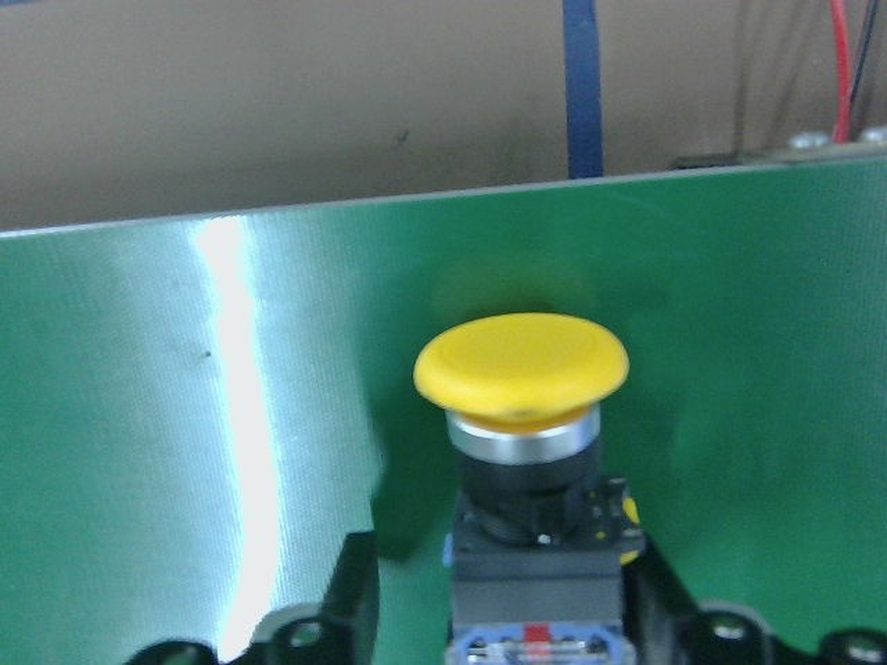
The physical width of the yellow button at x=509, y=370 comes out to 40 mm.
The yellow button at x=509, y=370 has a depth from the camera of 116 mm.
